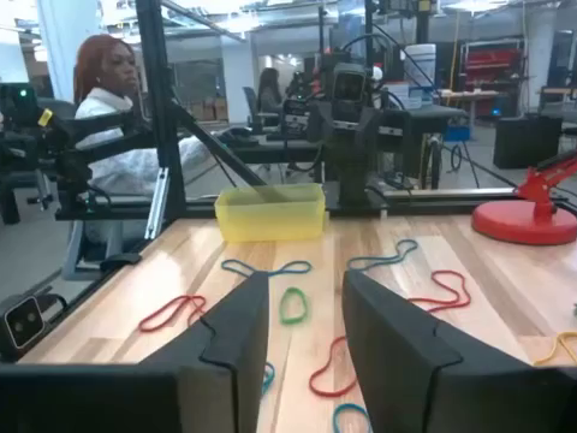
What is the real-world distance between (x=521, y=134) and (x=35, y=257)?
4.86m

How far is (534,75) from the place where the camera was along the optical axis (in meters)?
4.21

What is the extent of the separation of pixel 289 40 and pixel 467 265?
3906mm

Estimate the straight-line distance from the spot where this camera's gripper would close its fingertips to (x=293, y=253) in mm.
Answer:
500

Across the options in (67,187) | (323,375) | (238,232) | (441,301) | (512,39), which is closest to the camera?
(323,375)

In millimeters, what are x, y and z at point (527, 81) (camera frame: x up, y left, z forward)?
(1408, -2479, 4170)

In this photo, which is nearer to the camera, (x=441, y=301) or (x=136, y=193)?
(x=441, y=301)

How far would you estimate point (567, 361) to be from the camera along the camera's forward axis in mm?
356

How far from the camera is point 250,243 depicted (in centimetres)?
65.4

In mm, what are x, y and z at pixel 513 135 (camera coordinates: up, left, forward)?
(897, -2486, 4425)

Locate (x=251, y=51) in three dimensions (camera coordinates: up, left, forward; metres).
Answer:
(1.689, 0.379, 3.991)

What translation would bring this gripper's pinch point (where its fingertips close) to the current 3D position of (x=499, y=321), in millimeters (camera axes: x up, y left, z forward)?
(-91, -214, 307)

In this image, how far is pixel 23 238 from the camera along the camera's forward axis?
121.63 inches

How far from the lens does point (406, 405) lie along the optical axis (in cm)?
7.0

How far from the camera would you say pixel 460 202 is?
757mm

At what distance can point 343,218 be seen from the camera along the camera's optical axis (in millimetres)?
752

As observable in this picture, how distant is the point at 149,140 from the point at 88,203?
209 mm

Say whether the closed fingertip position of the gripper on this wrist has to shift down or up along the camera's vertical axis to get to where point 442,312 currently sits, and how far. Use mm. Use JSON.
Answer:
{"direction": "down", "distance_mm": 86}

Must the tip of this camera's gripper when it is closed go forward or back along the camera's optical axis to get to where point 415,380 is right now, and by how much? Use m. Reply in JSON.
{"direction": "back", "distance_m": 0.043}

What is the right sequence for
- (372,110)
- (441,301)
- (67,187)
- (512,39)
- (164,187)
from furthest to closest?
(512,39)
(67,187)
(164,187)
(372,110)
(441,301)

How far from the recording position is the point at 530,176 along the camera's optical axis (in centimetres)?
62.3

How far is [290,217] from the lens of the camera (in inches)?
25.51

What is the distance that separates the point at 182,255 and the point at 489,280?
438mm

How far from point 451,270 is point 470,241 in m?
0.12

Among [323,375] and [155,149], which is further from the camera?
[155,149]

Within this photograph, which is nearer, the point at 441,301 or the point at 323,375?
the point at 323,375

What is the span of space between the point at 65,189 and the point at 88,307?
0.43 meters
